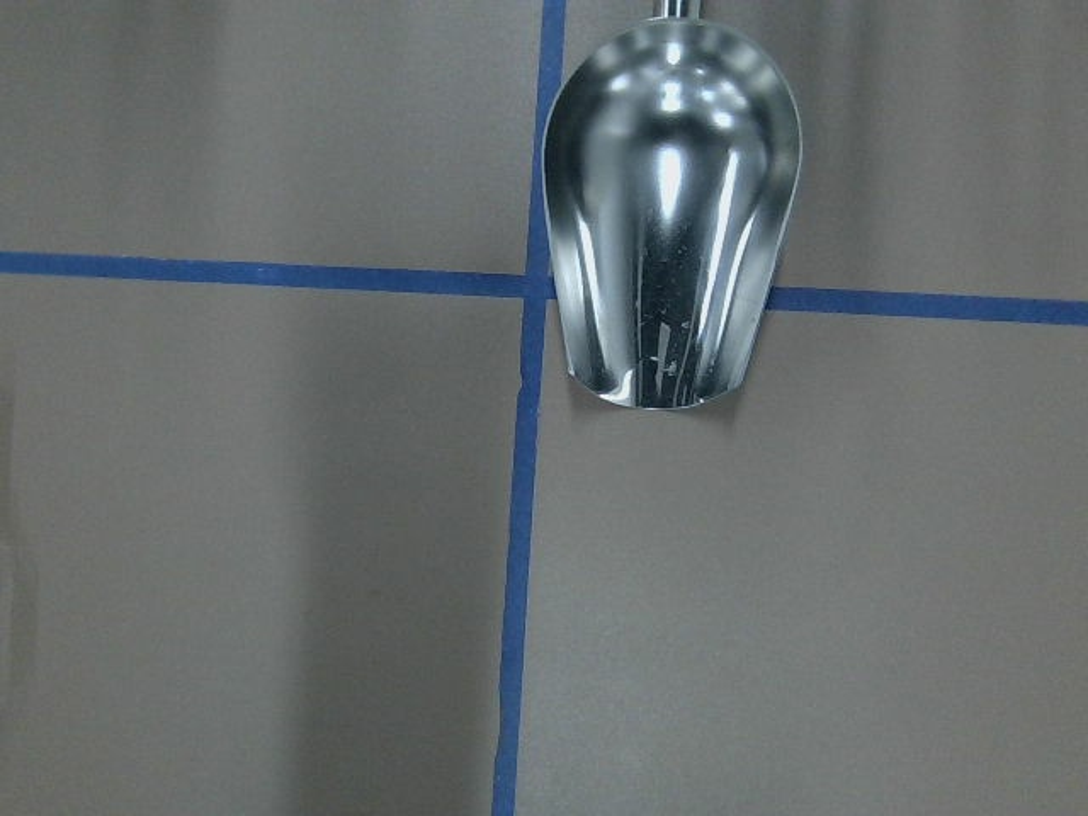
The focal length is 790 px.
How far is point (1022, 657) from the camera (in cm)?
32.6
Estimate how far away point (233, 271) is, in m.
0.353
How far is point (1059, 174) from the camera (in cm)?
32.3
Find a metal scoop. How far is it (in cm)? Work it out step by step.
Pixel: (674, 128)
Edges: (546, 204), (789, 204)
Size in the image = 789 - 546 = 243 px
Real size ≈ 9.3 cm
Depth = focal length * real size / size in the image = 790 * 9.3 / 243 = 30.2 cm
